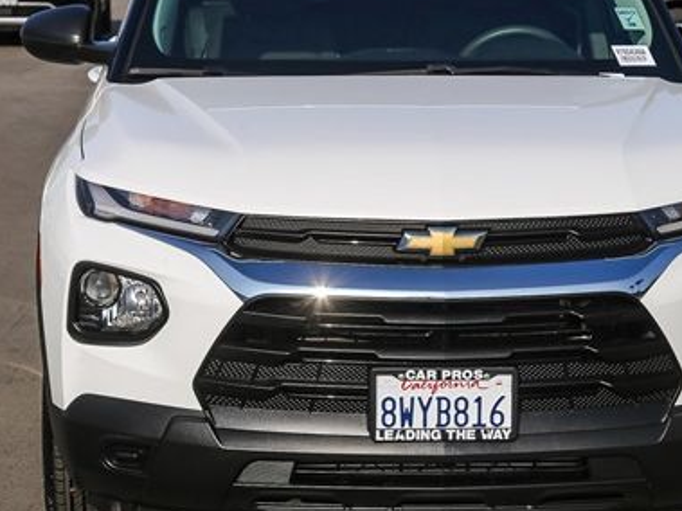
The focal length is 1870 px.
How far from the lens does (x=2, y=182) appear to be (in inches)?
432

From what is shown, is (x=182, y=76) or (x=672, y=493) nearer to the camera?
(x=672, y=493)

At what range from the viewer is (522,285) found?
4164mm

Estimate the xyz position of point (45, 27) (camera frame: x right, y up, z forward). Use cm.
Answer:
(-93, 72, 594)

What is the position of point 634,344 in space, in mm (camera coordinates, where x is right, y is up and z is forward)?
(664, -202, 4214)

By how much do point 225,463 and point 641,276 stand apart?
1.03m

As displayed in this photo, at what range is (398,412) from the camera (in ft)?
13.7

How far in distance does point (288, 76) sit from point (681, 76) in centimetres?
115

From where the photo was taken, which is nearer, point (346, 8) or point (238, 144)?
point (238, 144)

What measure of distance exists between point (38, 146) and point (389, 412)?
8.66m

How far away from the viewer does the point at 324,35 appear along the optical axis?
561cm

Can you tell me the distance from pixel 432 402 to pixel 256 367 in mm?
404

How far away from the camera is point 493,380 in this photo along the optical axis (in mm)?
4174

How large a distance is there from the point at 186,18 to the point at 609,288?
196 centimetres

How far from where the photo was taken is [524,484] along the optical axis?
422 cm

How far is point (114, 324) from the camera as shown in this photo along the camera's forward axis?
431 centimetres

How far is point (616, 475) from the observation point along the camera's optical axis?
422cm

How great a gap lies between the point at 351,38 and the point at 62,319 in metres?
1.61

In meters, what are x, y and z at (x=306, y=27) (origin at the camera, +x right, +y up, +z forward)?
(-0.10, 0.69, 5.62)

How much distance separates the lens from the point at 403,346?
165 inches
